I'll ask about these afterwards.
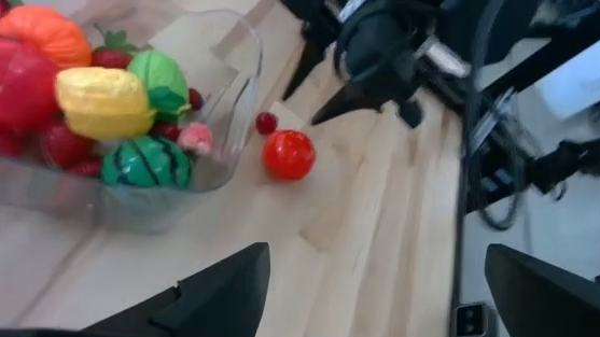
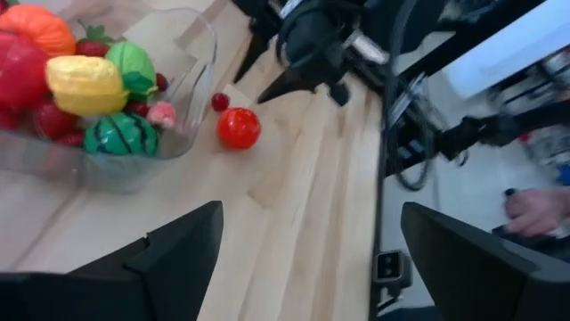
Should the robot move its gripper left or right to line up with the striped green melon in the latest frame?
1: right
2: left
2
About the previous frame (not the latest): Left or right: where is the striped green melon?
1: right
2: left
2
